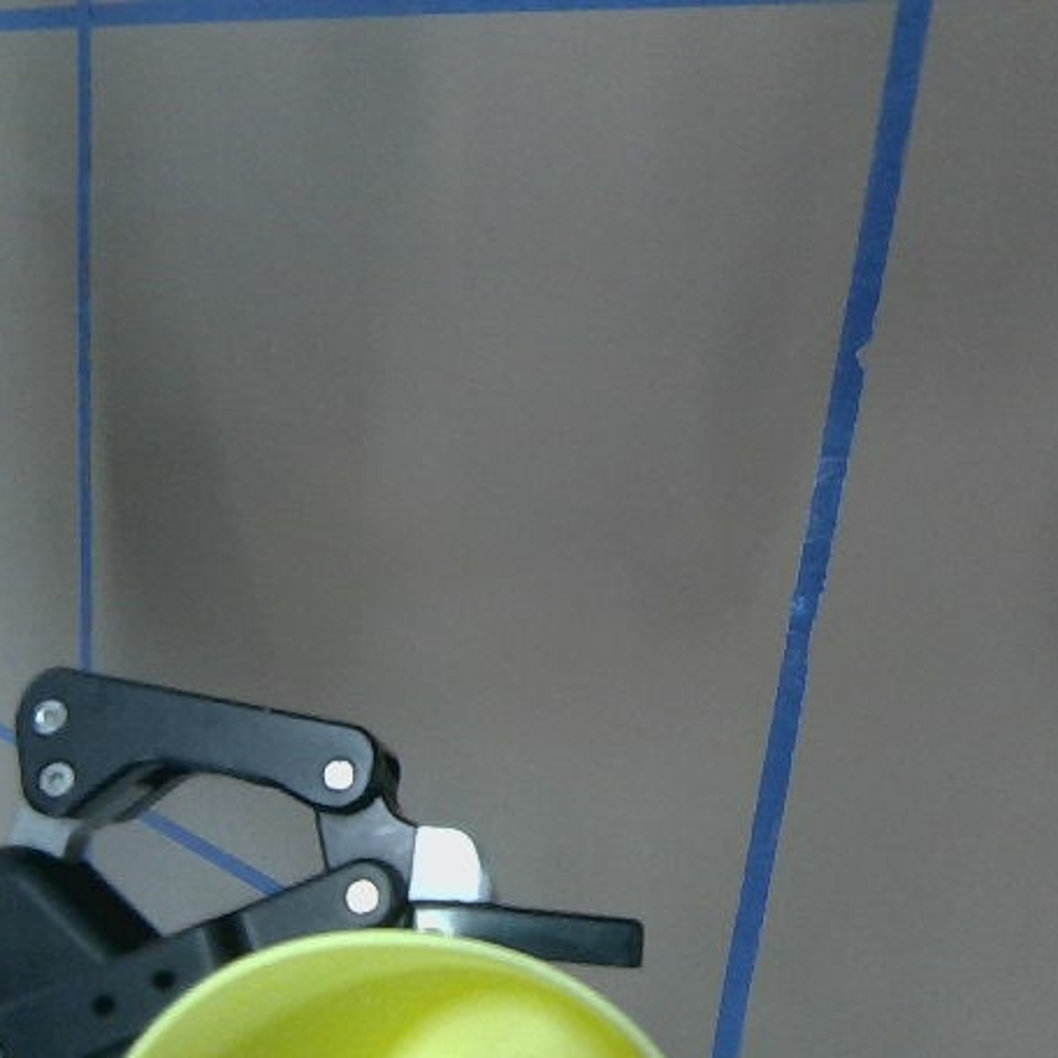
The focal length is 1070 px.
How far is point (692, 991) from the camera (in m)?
0.396
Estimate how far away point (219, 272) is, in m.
0.476
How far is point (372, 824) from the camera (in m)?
0.185
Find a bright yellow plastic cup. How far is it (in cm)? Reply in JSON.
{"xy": [386, 1019], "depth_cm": 17.9}
